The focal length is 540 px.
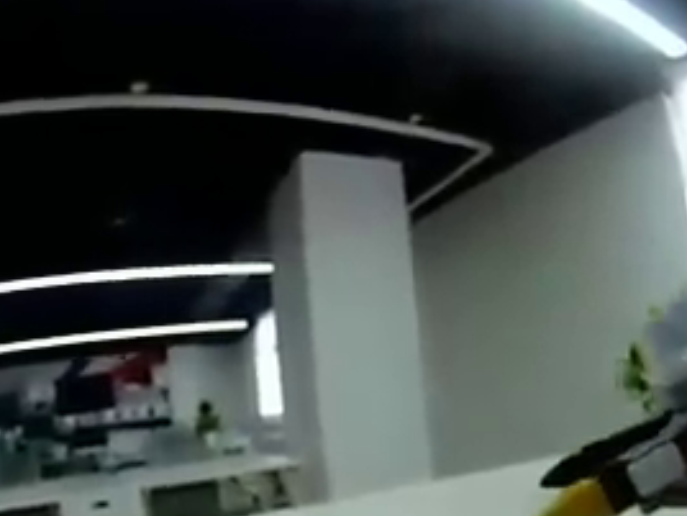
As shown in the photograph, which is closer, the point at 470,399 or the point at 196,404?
the point at 470,399

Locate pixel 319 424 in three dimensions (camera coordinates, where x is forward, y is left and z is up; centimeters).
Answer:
(302.6, 15.0, -94.9)

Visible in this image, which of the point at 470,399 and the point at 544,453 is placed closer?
the point at 544,453

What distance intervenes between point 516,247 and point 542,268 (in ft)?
0.976

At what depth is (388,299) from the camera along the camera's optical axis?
3400 mm

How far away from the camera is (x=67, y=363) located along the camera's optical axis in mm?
5158

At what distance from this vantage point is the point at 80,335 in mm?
5496

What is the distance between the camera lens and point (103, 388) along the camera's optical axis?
5.093m

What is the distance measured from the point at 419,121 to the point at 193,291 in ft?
11.294

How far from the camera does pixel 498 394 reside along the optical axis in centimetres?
366.5

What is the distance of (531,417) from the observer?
3313mm

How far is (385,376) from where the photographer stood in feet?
10.621

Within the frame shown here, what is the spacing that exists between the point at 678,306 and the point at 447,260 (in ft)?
13.672

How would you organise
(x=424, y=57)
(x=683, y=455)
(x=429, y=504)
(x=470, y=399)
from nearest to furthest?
(x=683, y=455)
(x=429, y=504)
(x=424, y=57)
(x=470, y=399)

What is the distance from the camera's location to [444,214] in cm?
450.0

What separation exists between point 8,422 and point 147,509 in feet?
11.738

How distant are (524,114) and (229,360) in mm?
3788

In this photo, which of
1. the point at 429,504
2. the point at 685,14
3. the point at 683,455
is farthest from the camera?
the point at 685,14

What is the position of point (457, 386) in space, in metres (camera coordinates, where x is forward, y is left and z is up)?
(4.119, -0.897, -1.001)

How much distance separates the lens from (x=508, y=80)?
3.012 metres

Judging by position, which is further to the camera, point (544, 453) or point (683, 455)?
point (544, 453)

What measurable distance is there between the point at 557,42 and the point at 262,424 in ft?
14.333

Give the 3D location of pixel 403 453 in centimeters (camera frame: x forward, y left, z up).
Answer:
(312.7, -35.8, -117.7)
